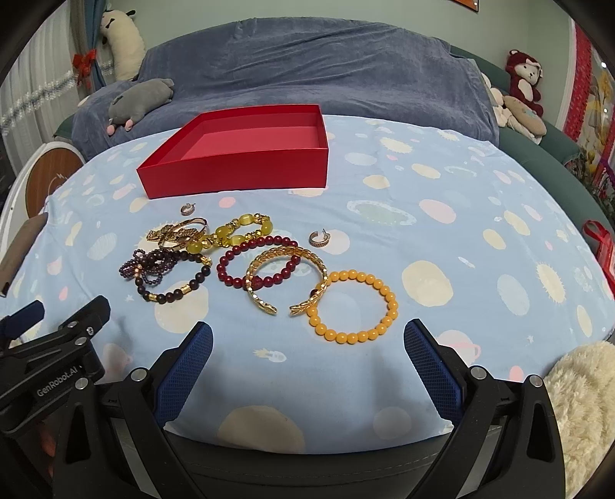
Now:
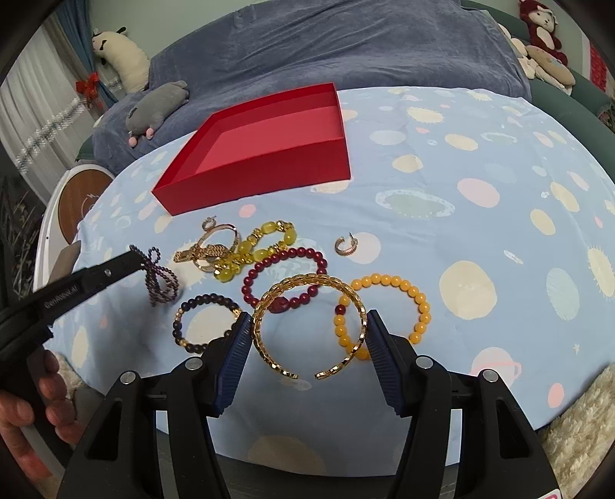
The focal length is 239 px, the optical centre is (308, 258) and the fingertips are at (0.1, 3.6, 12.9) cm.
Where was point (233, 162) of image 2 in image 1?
[221, 154]
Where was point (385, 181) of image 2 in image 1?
[356, 193]
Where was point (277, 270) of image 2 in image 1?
[254, 254]
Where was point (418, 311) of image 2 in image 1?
[386, 302]
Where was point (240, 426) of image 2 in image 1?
[209, 400]
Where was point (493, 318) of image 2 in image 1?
[450, 307]
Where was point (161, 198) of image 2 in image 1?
[143, 179]
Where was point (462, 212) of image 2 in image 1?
[423, 224]
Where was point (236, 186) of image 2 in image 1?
[219, 178]
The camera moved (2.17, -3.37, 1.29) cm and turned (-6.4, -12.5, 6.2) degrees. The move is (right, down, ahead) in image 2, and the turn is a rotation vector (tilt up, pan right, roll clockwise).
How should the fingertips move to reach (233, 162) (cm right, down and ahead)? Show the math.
In image 1: (221, 154)
Lens distortion: too large to triangulate
Depth by eye ~ 21.9 cm
Right of the camera ~ -7.6 cm
Down from the camera ~ -9.7 cm
Offset = (right, down, depth) - fingertips = (-7.6, -9.7, 21.9) - (0.1, 3.6, 12.9) = (-7.7, -13.3, 9.0) cm
Between the fingers? no
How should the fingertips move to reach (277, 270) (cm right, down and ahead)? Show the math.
In image 1: (254, 254)
Lens distortion: small
Corrected for the turn = (254, 254) rotated by (6.4, 12.5, -6.2) degrees = (305, 230)
Shift in y = 230 - 270 = -40 px
Pixels from centre = 230 - 258 = -28 px
Depth = (focal length * move down - pixels from centre * move ahead) / shift = (239 * (-3.37) - (-28) * 1.29) / (-40) = (-805.43 - (-36.12)) / (-40) = -769.31 / (-40) = 19.2 cm
Right of the camera = (x - centre x) * depth / focal length = (277 - 308) * 19.2 / 239 = -2.5 cm
Down from the camera = (y - centre y) * depth / focal length = (270 - 258) * 19.2 / 239 = 1.0 cm
Offset = (right, down, depth) - fingertips = (-2.5, 1.0, 19.2) - (0.1, 3.6, 12.9) = (-2.6, -2.6, 6.3) cm
Between the fingers? no
